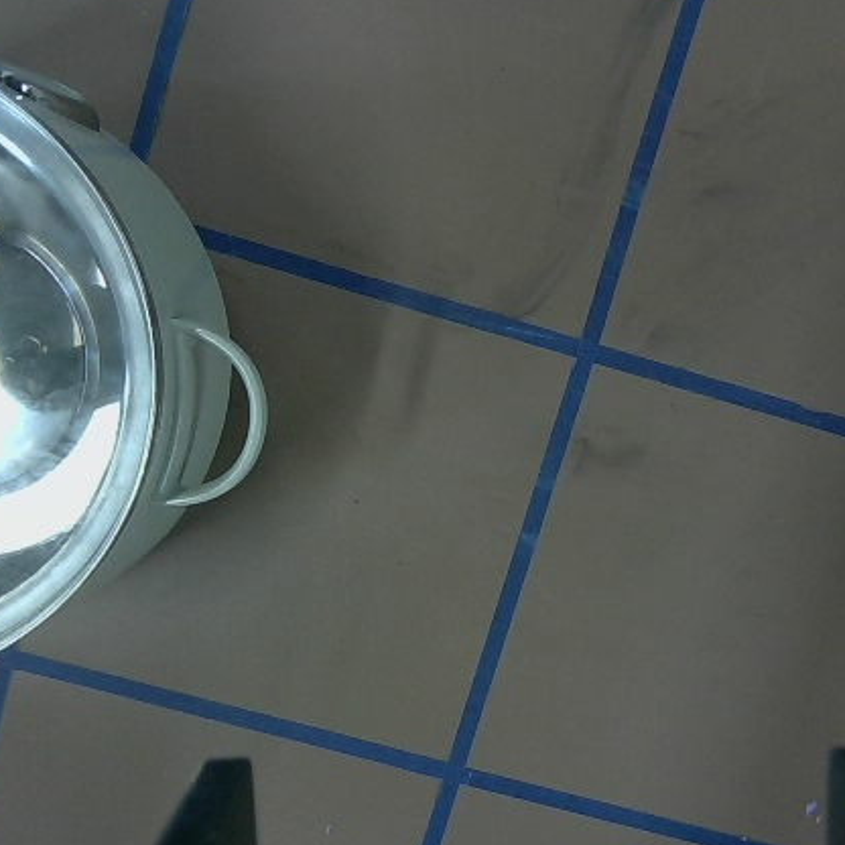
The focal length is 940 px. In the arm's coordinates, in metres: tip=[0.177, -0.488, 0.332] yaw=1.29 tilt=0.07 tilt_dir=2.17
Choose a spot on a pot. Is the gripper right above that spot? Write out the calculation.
Pot: pixel (23, 354)
Going straight down, the gripper lands at: (461, 510)
Error right in the picture ≈ -0.184 m
Error up in the picture ≈ 0.081 m
Picture right, in the arm's axes = (cos(yaw), sin(yaw)) = (cos(1.29), sin(1.29)) = (0.277, 0.961)
Picture up, in the arm's axes = (-sin(yaw), cos(yaw)) = (-0.961, 0.277)
Move = error right · picture right + error up · picture up = -0.184 · (0.277, 0.961) + 0.081 · (-0.961, 0.277) = (-0.129, -0.154) m
Target = tip + move = (0.177, -0.488) + (-0.129, -0.154) = (0.048, -0.642) m
Distance to move = √((-0.129)² + (-0.154)²) = 0.201 m
Lined up (within 0.02 m)? 0.201 ≥ 0.02, so no
